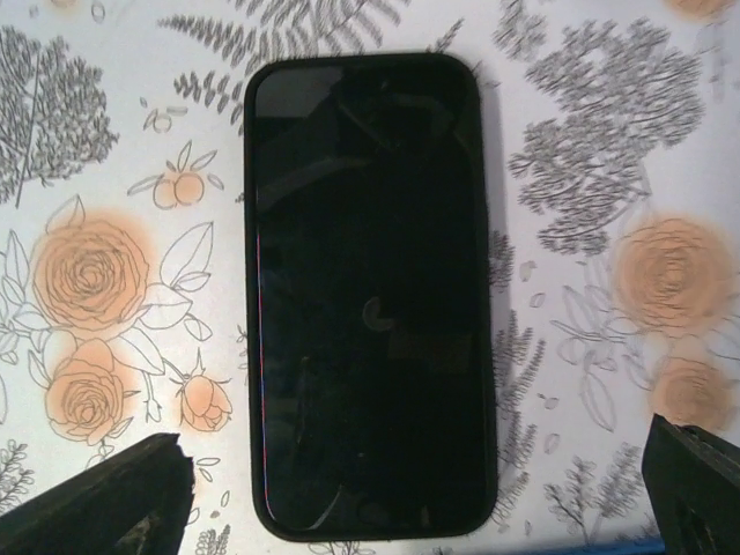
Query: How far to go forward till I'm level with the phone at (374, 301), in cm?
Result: 6.8 cm.
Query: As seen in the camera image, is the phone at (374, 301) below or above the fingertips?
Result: Above.
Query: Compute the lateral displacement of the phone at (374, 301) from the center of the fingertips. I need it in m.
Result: 0.018 m to the left.
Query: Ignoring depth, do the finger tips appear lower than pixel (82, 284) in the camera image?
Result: Yes.
